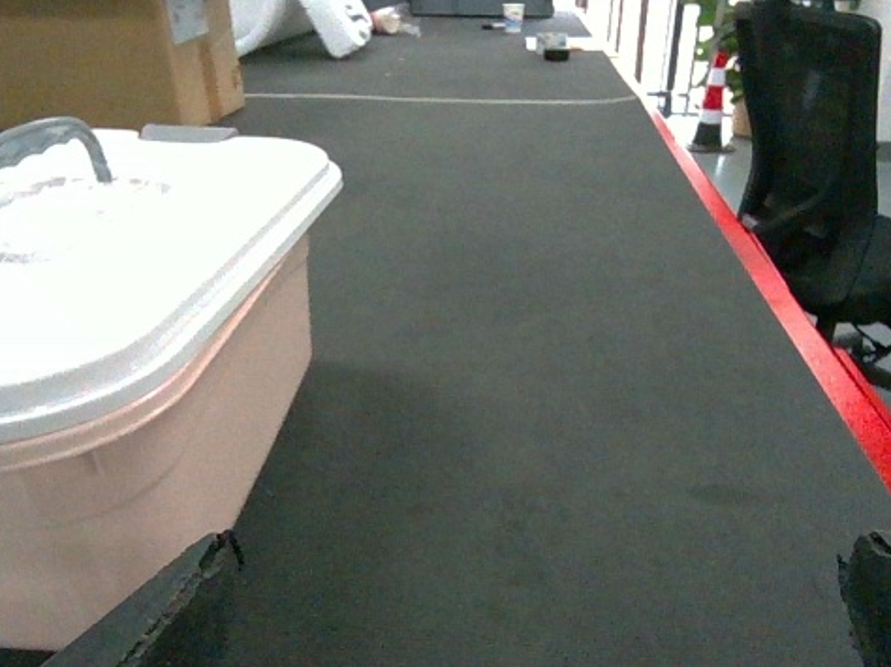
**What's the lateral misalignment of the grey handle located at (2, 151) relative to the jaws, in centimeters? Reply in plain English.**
The left/right gap between the gripper fingers and the grey handle located at (2, 151) measures 23.3 centimeters left.

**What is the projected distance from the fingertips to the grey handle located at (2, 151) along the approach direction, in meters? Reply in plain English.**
The gripper's remaining advance to be level with the grey handle located at (2, 151) is 0.280 meters.

